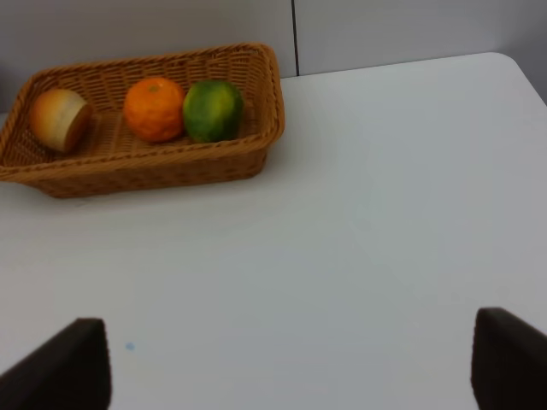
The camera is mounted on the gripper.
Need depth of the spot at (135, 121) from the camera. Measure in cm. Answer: 57.5 cm
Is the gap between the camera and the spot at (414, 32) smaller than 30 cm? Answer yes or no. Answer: no
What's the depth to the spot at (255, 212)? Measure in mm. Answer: 523 mm
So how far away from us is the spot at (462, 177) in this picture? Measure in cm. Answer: 52.7 cm
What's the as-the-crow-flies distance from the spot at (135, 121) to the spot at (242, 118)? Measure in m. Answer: 0.118 m
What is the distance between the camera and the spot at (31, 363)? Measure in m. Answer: 0.095 m
